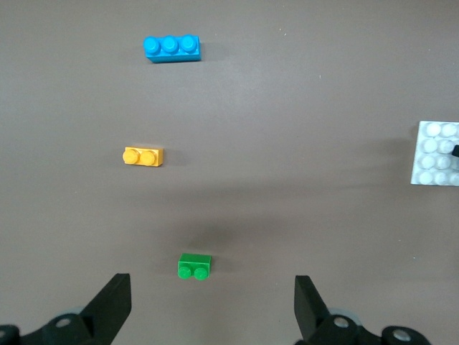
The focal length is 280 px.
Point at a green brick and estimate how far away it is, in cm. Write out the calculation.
Pixel: (195, 265)
Opposite edges: (178, 265), (209, 268)
Apparent size = sqrt((209 - 178)^2 + (268 - 265)^2) = 31 px
Real size ≈ 6.4 cm
Depth = focal length * real size / apparent size = 280 * 6.4 / 31 = 57.8 cm
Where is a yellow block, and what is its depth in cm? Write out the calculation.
Pixel: (138, 156)
Opposite edges: (122, 156), (162, 157)
Apparent size = sqrt((162 - 122)^2 + (157 - 156)^2) = 40 px
Real size ≈ 7.0 cm
Depth = focal length * real size / apparent size = 280 * 7.0 / 40 = 49.0 cm
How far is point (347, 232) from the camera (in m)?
0.581
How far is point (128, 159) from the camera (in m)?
0.507
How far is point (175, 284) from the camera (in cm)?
59.8
